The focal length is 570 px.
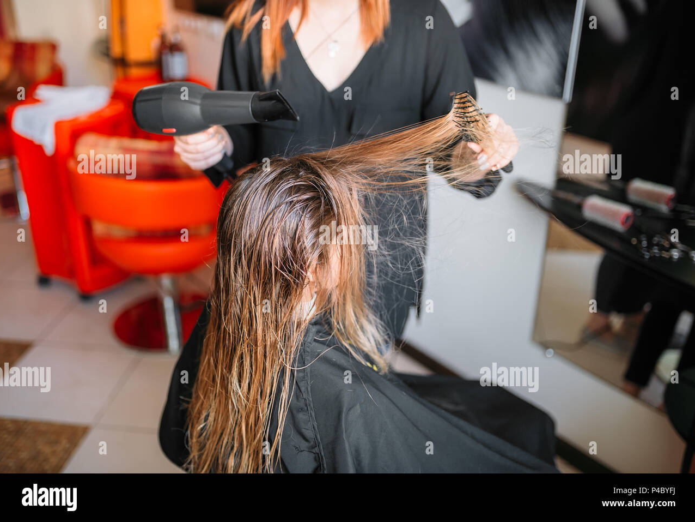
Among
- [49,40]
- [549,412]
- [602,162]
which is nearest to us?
[602,162]

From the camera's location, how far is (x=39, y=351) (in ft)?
7.34

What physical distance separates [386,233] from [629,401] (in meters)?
1.00

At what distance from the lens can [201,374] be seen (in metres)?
1.06

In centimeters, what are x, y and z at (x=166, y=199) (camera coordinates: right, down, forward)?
(-60, -20, 189)

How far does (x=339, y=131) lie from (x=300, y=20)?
24 cm

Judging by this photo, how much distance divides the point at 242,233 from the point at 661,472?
1.40 meters

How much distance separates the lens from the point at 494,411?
122 cm

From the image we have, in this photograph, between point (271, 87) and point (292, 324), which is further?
point (271, 87)

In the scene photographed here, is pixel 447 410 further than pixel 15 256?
No

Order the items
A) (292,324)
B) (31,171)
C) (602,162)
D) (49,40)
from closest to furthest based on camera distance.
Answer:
(292,324)
(602,162)
(31,171)
(49,40)

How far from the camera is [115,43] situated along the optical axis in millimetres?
3143

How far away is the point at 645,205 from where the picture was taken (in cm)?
140

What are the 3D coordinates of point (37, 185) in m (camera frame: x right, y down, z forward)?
(-1.31, -0.32, 2.43)

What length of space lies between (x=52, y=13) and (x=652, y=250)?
401 cm

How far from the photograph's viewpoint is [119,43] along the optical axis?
312cm

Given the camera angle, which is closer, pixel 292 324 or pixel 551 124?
pixel 292 324

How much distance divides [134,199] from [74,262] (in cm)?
79

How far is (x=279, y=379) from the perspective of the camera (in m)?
0.96

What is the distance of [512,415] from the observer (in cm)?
121

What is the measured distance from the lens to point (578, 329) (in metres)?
1.69

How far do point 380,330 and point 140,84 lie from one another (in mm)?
2112

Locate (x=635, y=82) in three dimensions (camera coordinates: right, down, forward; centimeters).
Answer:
(67, -41, 132)
